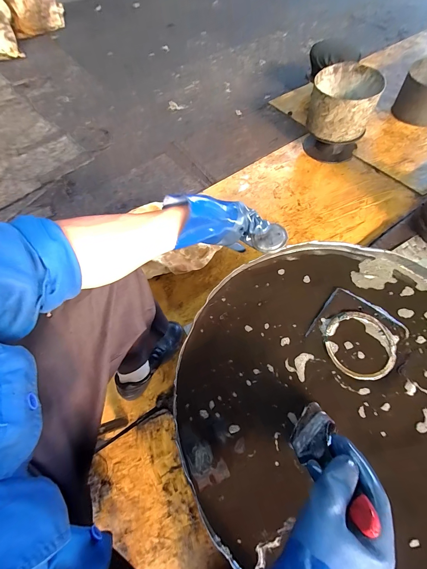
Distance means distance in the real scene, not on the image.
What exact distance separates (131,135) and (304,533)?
5.483ft

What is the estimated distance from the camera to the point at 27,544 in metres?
0.20

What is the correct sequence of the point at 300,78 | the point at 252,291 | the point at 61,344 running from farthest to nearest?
the point at 300,78 > the point at 252,291 > the point at 61,344

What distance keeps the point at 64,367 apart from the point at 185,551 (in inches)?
24.28

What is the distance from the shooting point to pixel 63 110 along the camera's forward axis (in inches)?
62.65

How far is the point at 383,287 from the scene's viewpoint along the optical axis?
1.709 ft

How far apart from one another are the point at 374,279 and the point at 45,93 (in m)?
2.22

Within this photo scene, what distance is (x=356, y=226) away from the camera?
1.09 meters

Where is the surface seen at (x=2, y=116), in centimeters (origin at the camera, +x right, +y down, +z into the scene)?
(-126.6, -100.9, 156.0)

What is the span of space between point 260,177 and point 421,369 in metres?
1.07

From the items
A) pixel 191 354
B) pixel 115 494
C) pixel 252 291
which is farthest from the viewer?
pixel 115 494

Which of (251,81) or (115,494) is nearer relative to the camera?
(115,494)

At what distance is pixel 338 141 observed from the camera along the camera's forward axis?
3.992ft

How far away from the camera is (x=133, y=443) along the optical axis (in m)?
0.76

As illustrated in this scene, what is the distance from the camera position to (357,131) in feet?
3.88

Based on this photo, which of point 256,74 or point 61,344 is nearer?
point 61,344

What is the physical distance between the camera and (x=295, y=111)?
1524 millimetres

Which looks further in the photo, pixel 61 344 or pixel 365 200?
pixel 365 200

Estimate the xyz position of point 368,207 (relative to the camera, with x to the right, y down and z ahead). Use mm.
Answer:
(677, -337, 1140)

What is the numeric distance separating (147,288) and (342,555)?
43.3 centimetres

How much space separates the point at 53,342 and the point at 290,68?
216.0 cm

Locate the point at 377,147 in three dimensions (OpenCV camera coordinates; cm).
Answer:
(83.6, -69.9, 132.5)

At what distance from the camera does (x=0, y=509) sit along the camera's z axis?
0.662ft
